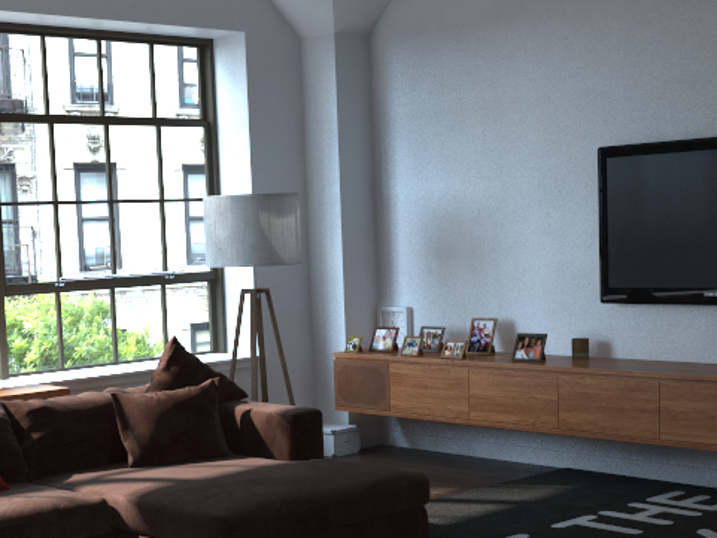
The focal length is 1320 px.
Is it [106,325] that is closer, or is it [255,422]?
[255,422]

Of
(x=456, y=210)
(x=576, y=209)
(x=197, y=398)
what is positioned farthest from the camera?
(x=456, y=210)

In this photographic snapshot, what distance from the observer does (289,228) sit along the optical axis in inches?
289

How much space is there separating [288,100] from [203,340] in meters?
1.57

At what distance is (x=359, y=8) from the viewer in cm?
802

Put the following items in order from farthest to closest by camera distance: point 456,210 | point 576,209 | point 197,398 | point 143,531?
1. point 456,210
2. point 576,209
3. point 197,398
4. point 143,531

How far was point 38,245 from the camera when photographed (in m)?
7.33

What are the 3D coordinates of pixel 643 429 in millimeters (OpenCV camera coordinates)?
(1375, 782, 6450)

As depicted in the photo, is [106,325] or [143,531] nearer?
[143,531]

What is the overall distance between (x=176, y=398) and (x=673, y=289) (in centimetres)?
256

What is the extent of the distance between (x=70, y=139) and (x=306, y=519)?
330cm

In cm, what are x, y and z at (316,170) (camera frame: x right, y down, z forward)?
(-26, -60, 822)

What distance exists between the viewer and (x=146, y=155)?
7859 millimetres

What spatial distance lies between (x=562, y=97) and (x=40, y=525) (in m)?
3.76

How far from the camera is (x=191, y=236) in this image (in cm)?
809

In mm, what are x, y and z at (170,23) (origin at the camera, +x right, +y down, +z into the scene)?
(-1069, -1391, 7565)

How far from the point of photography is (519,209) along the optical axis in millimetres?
7502

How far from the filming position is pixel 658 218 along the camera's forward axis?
679 centimetres

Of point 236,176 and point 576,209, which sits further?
point 236,176

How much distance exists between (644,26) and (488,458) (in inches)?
101

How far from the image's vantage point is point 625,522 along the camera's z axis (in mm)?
5958

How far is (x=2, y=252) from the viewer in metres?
7.15

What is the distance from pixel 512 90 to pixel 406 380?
5.67ft
